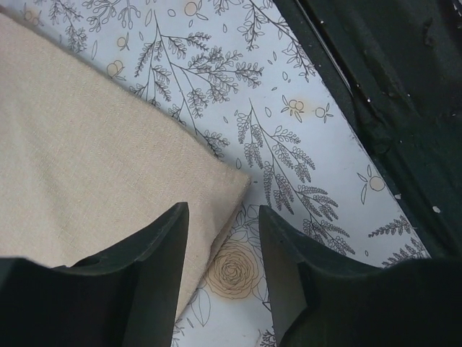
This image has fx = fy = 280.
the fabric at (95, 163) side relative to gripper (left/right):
left
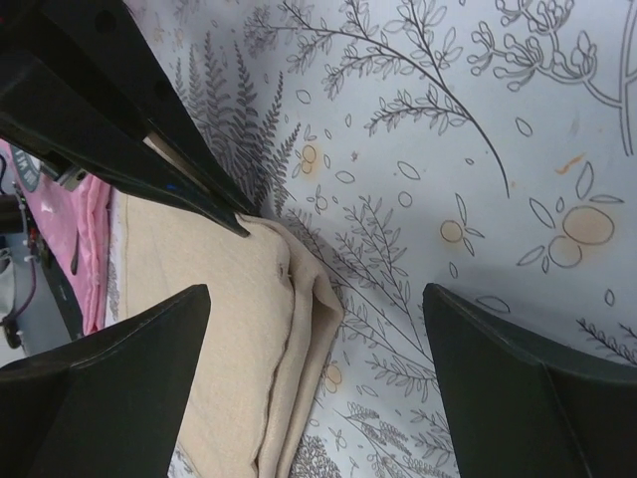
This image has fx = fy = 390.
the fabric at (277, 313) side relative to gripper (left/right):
left
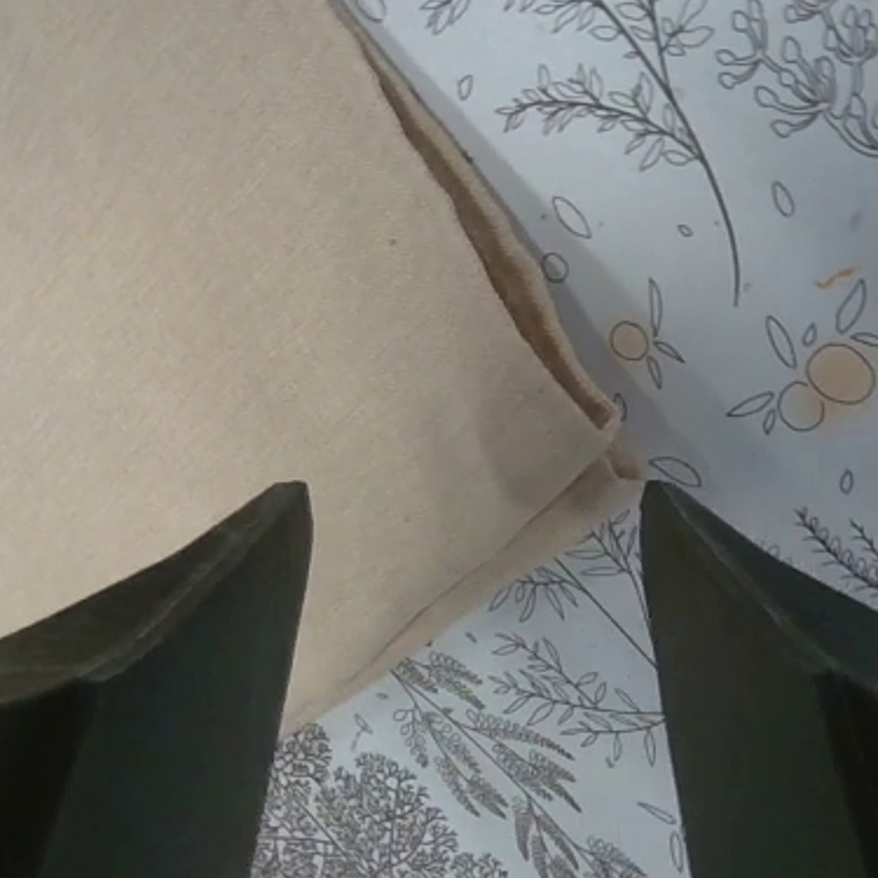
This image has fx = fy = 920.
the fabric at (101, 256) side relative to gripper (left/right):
left
